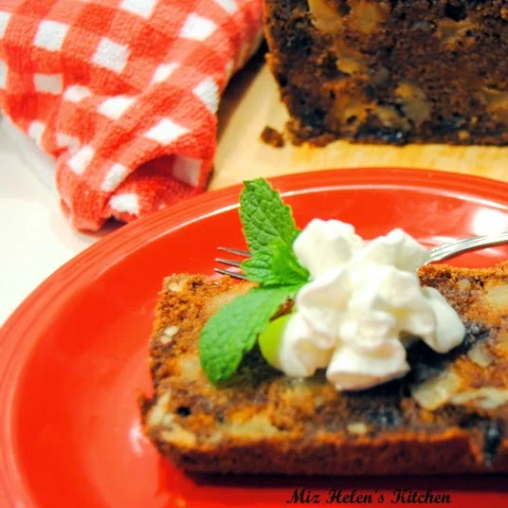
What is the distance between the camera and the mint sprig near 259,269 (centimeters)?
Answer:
Depth: 25.3 centimeters.
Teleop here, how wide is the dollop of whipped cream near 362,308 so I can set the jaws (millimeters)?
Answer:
roughly 37 millimeters
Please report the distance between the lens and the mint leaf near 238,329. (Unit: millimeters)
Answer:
Roughly 236 millimeters.
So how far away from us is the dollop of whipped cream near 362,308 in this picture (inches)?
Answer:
Depth: 8.9 inches.
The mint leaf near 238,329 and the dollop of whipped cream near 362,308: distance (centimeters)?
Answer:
Approximately 3.1 centimeters.
